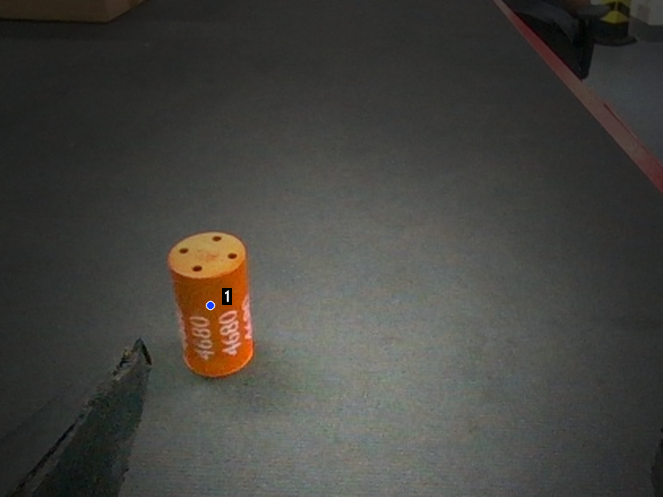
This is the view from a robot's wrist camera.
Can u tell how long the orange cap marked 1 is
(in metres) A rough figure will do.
0.09
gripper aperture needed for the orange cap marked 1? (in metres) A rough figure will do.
0.04
